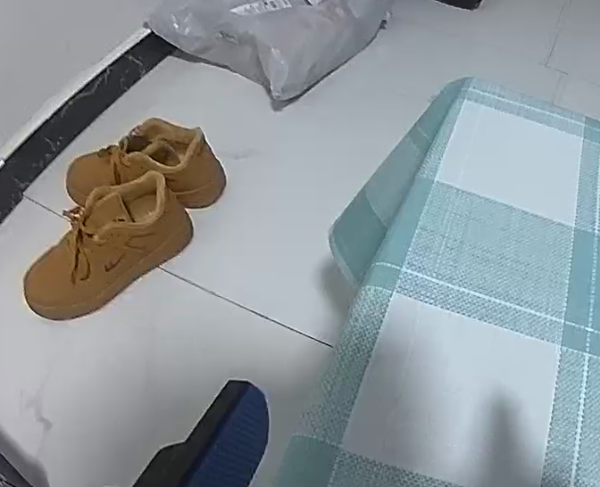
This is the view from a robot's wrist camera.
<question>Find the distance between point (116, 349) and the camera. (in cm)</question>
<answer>69.3 cm</answer>
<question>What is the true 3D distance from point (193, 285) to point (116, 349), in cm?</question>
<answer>13.8 cm</answer>
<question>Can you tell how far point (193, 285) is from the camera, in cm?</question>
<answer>74.9 cm</answer>
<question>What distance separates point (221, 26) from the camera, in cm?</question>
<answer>97.3 cm</answer>
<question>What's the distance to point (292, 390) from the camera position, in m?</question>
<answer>0.651 m</answer>
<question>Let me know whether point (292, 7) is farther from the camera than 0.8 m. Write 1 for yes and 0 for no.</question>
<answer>1</answer>
